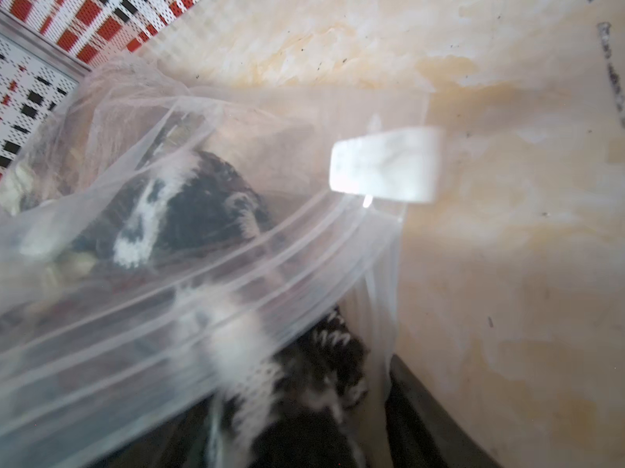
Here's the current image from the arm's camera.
How far into the scene is the surface at (457, 278), counting from the camera? In cm, please.
10.3
Find the depth of the surface at (473, 266). In cm, please.
10.2
i need the depth for the surface at (279, 110)
In cm, please.
18.3
